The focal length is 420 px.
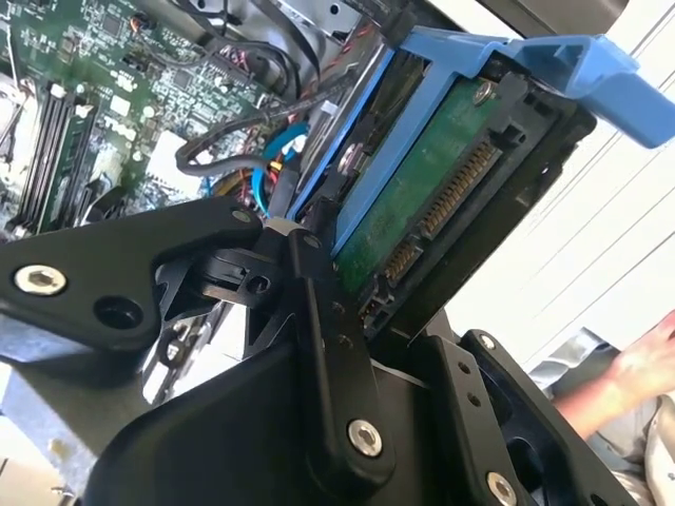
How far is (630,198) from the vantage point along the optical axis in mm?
381

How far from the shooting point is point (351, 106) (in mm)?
207

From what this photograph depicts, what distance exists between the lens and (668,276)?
0.49 metres

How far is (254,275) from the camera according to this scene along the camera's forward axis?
0.11 metres

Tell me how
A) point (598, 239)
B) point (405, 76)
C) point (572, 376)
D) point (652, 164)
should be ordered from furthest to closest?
point (572, 376)
point (598, 239)
point (652, 164)
point (405, 76)

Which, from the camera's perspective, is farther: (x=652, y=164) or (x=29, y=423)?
(x=652, y=164)

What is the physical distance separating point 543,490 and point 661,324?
642 millimetres

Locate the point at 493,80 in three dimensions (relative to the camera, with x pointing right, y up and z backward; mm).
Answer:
(37, 40, -97)

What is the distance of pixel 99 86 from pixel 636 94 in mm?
366

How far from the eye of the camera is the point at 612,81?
0.239ft

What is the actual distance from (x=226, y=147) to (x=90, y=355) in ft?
1.01

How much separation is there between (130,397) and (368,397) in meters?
0.04

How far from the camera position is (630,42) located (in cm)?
31.9

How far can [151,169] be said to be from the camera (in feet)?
1.16

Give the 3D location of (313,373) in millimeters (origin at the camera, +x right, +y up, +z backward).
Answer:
(-4, -22, -74)

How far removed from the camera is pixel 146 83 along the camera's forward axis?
0.33m

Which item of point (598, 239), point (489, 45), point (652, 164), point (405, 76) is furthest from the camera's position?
point (598, 239)

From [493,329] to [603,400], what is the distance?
1.055 feet

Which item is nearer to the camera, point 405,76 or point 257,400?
point 257,400

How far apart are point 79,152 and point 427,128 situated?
1.115 feet

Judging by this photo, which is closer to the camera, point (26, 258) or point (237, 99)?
point (26, 258)

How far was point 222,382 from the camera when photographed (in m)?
0.07

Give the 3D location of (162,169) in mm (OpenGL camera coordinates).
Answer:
(-147, 70, -354)
